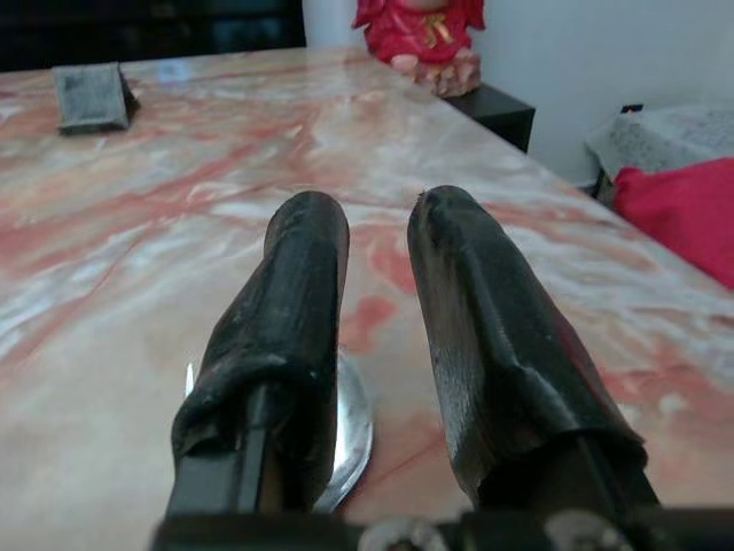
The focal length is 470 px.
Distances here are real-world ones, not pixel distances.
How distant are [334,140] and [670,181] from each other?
40.9 cm

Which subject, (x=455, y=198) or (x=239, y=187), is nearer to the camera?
(x=455, y=198)

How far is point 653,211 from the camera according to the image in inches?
21.06

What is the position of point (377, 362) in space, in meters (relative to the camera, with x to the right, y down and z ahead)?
(0.007, 0.040, 0.201)

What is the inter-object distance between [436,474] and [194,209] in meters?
0.236

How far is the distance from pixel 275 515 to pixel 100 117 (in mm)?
485

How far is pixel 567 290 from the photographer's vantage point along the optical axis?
238 millimetres

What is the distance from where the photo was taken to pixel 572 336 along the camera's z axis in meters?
0.071

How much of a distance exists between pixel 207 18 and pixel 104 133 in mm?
639

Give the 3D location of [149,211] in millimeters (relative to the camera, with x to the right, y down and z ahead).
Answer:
(-144, -40, 313)

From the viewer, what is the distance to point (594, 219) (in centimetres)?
29.5

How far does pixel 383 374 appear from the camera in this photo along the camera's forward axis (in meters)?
0.195

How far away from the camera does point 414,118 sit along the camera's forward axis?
1.496ft

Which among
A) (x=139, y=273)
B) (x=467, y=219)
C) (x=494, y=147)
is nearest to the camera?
(x=467, y=219)

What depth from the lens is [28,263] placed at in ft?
0.877

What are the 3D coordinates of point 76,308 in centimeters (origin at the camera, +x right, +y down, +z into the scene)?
(-14.6, 1.9, 23.5)

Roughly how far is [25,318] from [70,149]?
24.3 centimetres

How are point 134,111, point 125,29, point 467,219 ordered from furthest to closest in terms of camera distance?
point 125,29 → point 134,111 → point 467,219

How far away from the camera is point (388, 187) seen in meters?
0.332

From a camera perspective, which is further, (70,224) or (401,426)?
(70,224)

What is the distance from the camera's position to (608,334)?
0.695 feet

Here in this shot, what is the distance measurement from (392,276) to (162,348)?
0.391 feet

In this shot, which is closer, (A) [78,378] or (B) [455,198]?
(B) [455,198]
